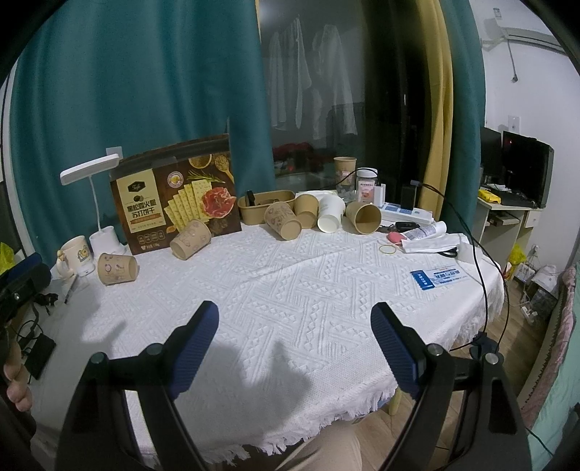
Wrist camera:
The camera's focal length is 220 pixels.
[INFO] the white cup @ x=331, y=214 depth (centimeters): 52.3
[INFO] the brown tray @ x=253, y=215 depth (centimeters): 60.5
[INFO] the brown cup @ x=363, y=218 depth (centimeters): 53.8
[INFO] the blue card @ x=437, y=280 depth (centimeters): 34.7
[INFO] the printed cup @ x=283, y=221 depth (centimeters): 50.4
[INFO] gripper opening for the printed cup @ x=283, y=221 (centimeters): 6.3
